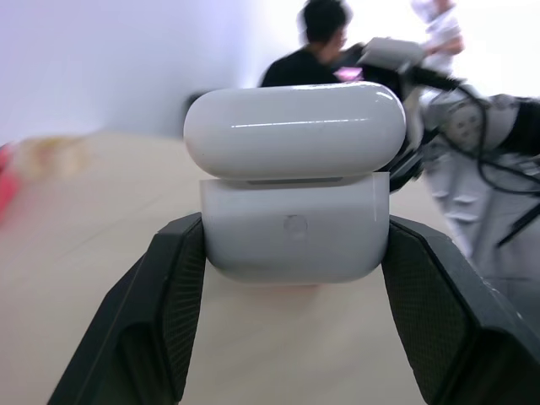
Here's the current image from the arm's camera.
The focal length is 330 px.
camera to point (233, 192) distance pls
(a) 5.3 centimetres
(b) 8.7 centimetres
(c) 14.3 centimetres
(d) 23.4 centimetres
b
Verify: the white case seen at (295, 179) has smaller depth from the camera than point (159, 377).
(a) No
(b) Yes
a
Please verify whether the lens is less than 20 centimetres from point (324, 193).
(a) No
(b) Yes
b
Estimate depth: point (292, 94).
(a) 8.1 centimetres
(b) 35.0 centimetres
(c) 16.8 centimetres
a
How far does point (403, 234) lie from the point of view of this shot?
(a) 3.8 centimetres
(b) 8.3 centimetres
b
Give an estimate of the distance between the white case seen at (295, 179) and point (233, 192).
1.7 centimetres
